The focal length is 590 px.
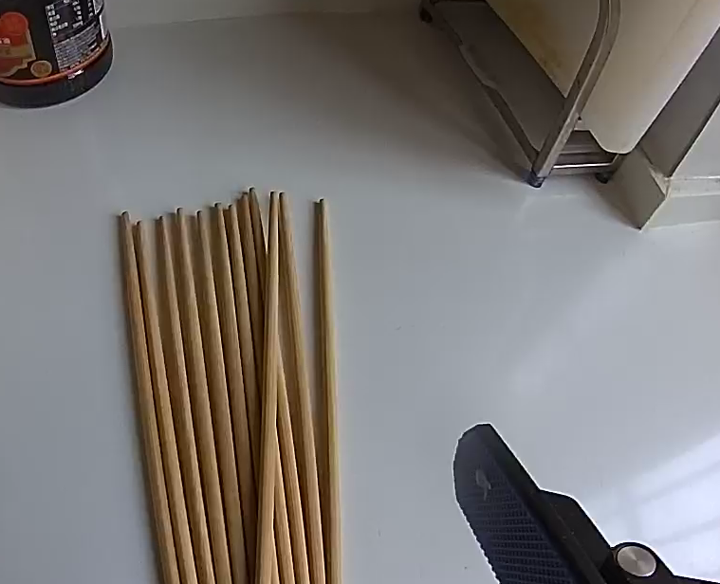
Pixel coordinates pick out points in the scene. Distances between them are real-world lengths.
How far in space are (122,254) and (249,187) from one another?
3.59 inches

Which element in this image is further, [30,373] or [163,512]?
[30,373]

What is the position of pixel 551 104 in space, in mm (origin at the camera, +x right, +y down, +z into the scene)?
(159, -144, 432)

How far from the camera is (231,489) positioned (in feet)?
0.831

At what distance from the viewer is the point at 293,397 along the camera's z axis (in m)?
0.287

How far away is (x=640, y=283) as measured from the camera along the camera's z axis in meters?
0.384

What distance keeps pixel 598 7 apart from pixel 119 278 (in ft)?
1.072

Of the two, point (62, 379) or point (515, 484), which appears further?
point (62, 379)

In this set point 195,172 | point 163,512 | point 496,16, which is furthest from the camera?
point 496,16

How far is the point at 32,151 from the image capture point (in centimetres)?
33.9

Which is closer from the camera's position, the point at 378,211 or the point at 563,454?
the point at 563,454

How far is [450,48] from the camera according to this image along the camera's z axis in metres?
0.487

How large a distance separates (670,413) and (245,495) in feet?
0.874

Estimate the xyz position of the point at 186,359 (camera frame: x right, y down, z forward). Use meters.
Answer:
(-0.087, 0.035, 0.284)

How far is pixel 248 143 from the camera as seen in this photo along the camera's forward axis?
37.6 centimetres

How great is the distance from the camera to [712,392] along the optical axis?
0.348m

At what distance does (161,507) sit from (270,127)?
0.262m

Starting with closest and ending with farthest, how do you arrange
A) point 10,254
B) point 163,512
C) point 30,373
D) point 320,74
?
point 163,512 → point 30,373 → point 10,254 → point 320,74

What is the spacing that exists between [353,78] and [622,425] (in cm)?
31.5

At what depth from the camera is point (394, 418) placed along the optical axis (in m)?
0.295

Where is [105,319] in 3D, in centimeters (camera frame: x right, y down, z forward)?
(-13.4, 1.5, 28.8)

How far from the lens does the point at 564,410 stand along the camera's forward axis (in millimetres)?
318

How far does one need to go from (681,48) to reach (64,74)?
399 mm
